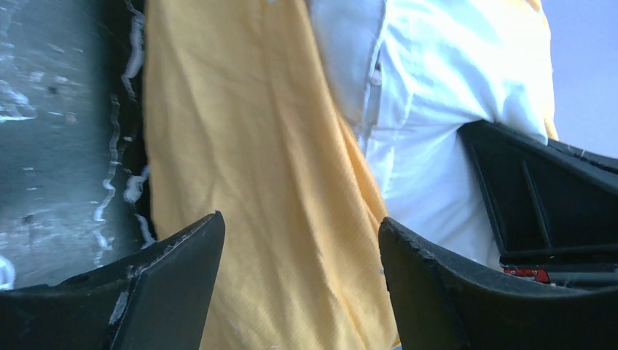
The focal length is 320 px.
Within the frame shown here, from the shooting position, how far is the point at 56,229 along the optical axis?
202 millimetres

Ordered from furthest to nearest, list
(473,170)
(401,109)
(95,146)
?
(95,146) > (473,170) > (401,109)

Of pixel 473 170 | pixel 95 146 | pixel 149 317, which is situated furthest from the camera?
pixel 95 146

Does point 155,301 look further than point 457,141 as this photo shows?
No

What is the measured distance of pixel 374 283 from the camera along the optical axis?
0.19m

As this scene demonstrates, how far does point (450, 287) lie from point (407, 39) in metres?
0.12

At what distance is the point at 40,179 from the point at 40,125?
1.31 inches

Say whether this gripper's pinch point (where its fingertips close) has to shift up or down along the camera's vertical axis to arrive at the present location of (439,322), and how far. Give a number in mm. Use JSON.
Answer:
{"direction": "down", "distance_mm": 19}

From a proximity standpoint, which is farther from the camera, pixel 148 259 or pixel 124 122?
pixel 124 122

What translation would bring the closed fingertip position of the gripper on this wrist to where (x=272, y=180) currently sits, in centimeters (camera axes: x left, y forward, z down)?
(1.6, 3.9, -1.6)

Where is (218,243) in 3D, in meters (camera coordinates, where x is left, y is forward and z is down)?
(0.038, 0.139, 0.029)

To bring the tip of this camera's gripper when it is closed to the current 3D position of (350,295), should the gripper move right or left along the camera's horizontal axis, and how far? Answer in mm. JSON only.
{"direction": "right", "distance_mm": 31}

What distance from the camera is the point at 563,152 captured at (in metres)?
0.17

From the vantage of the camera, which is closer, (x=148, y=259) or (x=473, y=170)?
(x=148, y=259)

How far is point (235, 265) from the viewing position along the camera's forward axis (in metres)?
0.20

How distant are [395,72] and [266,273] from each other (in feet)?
0.45

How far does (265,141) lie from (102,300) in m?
0.14

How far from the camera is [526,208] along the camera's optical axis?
0.566 ft

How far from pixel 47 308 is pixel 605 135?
90.2 centimetres

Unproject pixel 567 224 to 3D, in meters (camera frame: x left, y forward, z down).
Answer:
(-0.138, 0.162, 0.024)

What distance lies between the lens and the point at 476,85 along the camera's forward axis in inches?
6.35

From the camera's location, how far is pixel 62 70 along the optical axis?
0.637ft

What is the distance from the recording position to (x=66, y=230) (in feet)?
0.68

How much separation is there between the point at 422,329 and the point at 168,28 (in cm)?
19.9

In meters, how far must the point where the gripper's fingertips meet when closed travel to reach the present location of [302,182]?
0.03

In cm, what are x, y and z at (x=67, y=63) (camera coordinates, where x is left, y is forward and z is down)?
(14.8, 19.5, -7.2)

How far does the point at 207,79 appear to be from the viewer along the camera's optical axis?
188 mm
